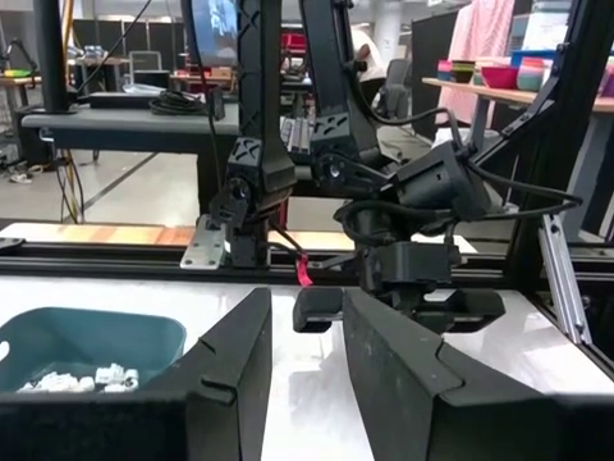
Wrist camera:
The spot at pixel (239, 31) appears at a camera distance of four hundred thirty-six millimetres.
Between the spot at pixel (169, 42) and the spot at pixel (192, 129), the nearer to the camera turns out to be the spot at pixel (192, 129).
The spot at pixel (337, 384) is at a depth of three hundred sixty-seven millimetres.
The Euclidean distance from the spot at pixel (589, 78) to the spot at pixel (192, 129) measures six hundred two millimetres.
